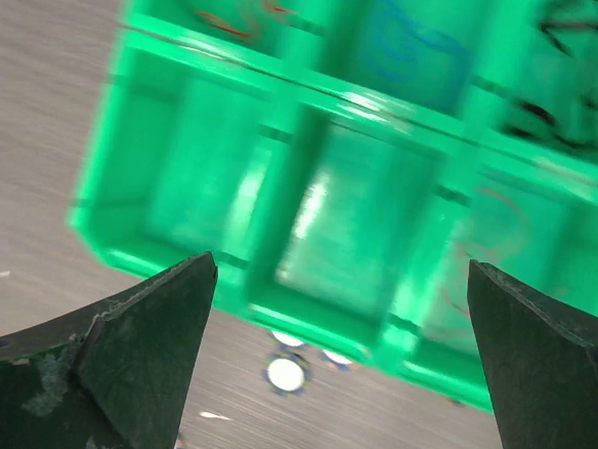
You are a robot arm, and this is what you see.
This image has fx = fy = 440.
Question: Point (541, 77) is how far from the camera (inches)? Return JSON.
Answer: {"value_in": 12.3}

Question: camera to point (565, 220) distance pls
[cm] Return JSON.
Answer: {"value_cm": 32.5}

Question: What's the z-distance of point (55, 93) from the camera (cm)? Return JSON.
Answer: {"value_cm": 41.2}

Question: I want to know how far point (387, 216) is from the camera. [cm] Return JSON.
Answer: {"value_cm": 35.7}

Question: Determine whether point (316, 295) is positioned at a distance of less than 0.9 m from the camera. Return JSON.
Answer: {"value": true}

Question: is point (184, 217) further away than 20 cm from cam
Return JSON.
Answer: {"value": true}

